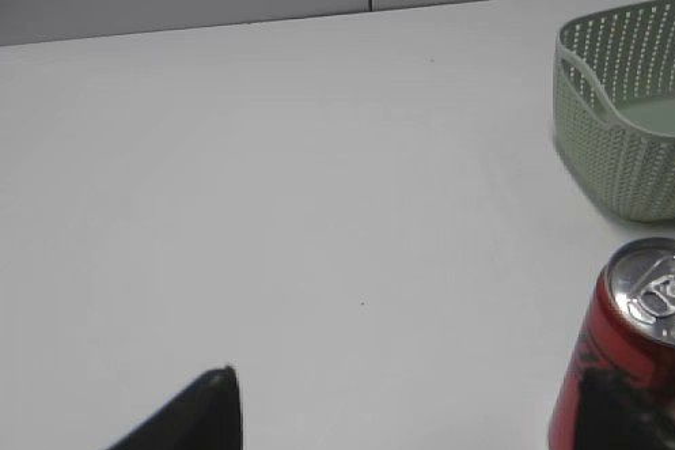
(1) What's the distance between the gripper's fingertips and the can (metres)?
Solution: 0.167 meters
